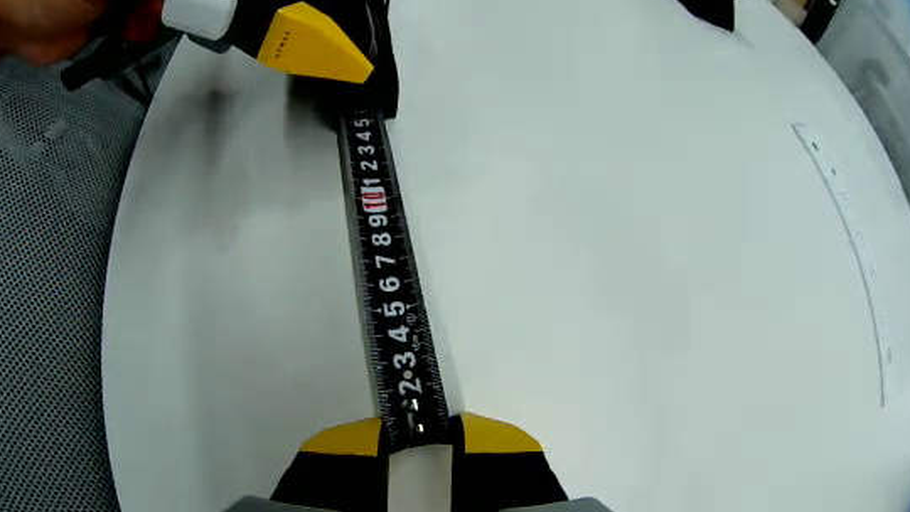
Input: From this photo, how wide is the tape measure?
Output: 2.2 cm
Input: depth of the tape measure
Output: 11.2 cm
